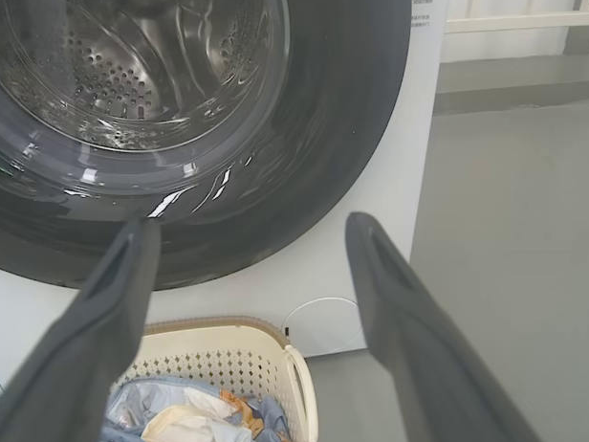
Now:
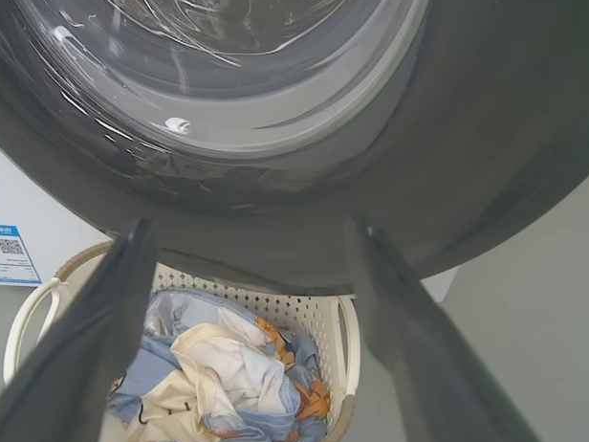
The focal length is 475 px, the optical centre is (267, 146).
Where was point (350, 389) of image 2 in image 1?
[311, 440]
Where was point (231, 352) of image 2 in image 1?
[200, 428]
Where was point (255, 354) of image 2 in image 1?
[223, 426]
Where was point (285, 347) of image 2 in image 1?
[253, 415]
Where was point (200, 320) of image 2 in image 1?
[167, 404]
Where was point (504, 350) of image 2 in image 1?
hidden
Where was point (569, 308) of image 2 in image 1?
[512, 328]
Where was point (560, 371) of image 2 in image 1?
[513, 389]
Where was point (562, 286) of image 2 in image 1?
[503, 308]
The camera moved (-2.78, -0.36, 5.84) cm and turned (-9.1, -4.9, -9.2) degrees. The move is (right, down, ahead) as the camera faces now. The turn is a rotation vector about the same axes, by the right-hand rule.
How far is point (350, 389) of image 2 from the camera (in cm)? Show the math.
Match in image 1: (311, 440)
Lens distortion: small
With the camera's turn undone = (311, 440) rotated by (9.1, 4.9, 9.2) degrees = (309, 352)
Shift in x = 309 - 350 = -41 px
Pixels from centre = 309 - 267 = 42 px
Depth = (focal length * move right - pixels from centre * move ahead) / shift = (475 * (-2.78) - 42 * 5.84) / (-41) = (-1320.5 - 245.28) / (-41) = -1565.78 / (-41) = 38.2 cm
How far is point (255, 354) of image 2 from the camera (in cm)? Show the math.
Match in image 1: (223, 426)
Lens distortion: small
With the camera's turn undone = (223, 426) rotated by (9.1, 4.9, 9.2) degrees = (231, 325)
Shift in y = 325 - 354 = -29 px
Pixels from centre = 325 - 146 = 179 px
Depth = (focal length * move down - pixels from centre * move ahead) / shift = (475 * (-0.36) - 179 * 5.84) / (-29) = (-171 - 1045.36) / (-29) = -1216.36 / (-29) = 41.9 cm
